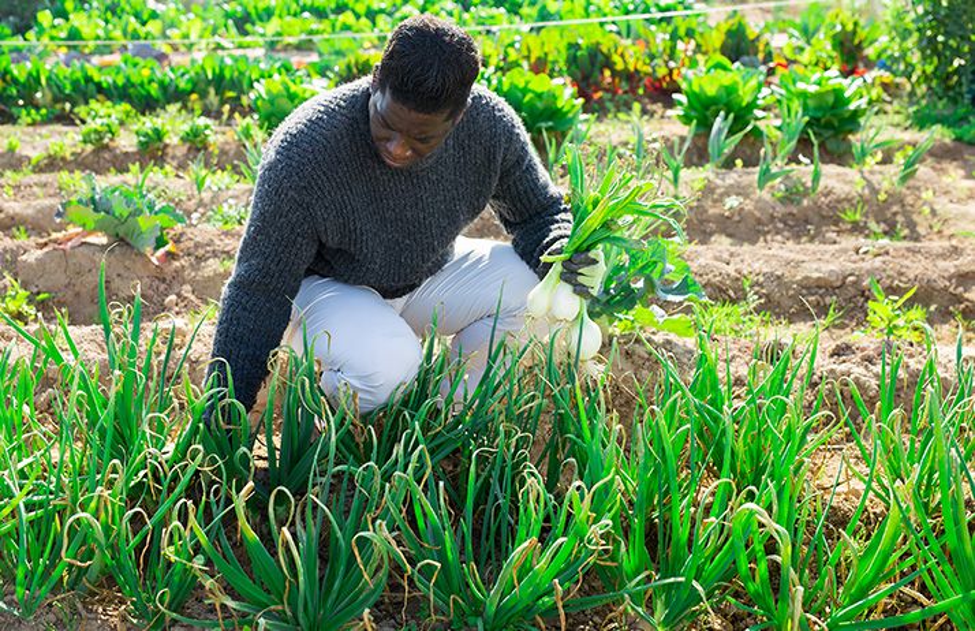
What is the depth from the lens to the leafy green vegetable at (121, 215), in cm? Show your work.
Opposite edges: (59, 203), (170, 244)
True size across the view ≈ 35.9 cm
Size in the image = √((170 − 59)² + (244 − 203)²) = 118 px
Focal length ≈ 1280 px
Depth = focal length × true size ÷ size in the image = 1280 × 35.9 ÷ 118 = 389.4 cm
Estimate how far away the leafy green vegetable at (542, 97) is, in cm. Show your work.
Opposite edges: (513, 68), (568, 131)
True size across the view ≈ 31.7 cm
Size in the image = √((568 − 513)² + (131 − 68)²) = 84 px
Depth = focal length × true size ÷ size in the image = 1280 × 31.7 ÷ 84 = 483.0 cm
